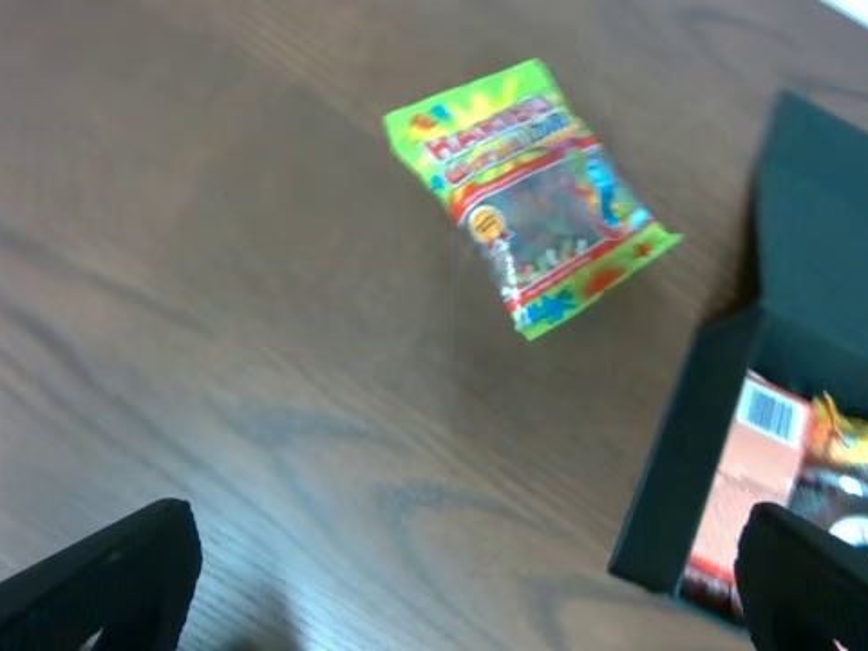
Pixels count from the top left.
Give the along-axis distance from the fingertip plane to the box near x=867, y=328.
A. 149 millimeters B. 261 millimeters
B
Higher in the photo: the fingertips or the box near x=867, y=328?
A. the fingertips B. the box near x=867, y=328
B
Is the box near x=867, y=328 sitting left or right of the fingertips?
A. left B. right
B
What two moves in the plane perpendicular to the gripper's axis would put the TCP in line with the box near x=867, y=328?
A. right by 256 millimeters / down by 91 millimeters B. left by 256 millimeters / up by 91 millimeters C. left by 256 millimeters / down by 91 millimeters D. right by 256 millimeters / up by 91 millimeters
A
